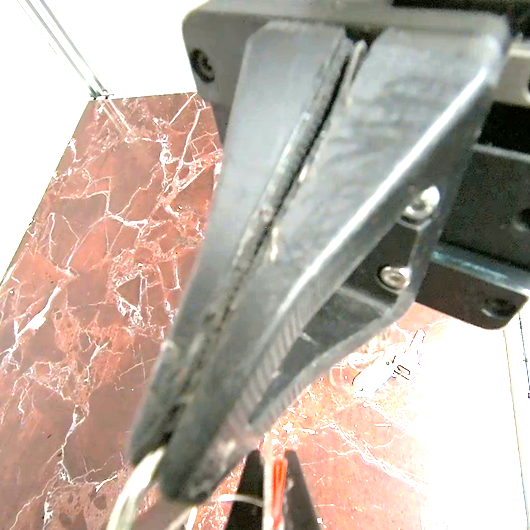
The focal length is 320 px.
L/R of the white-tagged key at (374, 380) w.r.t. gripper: right
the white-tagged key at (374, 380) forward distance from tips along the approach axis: 205 mm
